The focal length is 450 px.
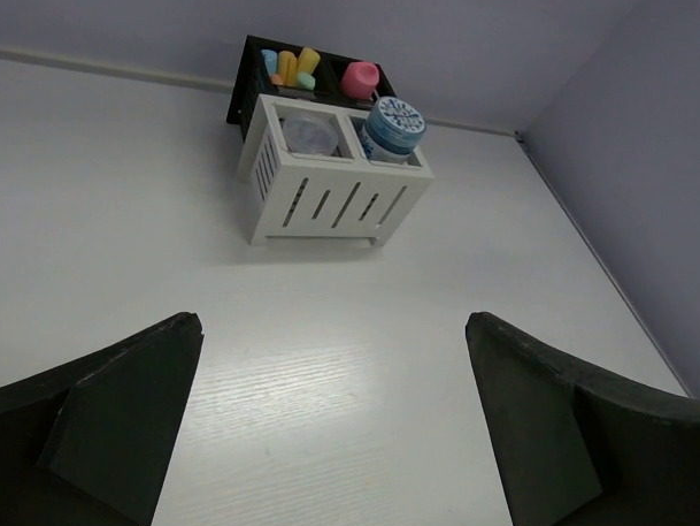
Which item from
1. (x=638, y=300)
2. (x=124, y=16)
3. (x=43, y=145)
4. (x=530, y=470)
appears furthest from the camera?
(x=638, y=300)

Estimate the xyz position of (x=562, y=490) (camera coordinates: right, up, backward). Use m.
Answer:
(0.040, -0.043, -0.083)

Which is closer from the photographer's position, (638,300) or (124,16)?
(124,16)

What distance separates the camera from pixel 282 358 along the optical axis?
45.4 centimetres

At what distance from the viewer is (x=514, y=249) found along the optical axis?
727 millimetres

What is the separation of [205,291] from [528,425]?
0.41 meters

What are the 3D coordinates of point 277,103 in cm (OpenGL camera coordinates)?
(-7.7, 17.0, -48.0)

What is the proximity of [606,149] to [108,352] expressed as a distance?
96.0 centimetres

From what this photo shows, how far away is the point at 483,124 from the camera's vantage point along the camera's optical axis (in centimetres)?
95.1

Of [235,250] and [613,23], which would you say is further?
[613,23]

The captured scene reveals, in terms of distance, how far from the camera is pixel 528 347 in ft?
0.35

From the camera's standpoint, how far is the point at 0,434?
6.7 cm

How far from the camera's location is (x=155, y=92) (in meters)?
0.60

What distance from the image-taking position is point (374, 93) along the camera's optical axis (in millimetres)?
599

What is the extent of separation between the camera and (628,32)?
81.7 centimetres

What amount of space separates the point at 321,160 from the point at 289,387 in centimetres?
22.7

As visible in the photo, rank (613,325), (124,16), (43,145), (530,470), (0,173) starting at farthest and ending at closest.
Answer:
(613,325) > (124,16) > (43,145) > (0,173) > (530,470)

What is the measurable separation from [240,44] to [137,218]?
324mm

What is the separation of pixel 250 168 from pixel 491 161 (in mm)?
507

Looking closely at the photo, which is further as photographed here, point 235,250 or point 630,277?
point 630,277

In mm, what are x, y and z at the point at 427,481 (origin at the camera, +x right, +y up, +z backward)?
(76, -217, -440)

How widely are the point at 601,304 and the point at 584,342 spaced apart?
113mm

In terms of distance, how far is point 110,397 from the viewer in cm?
9.6
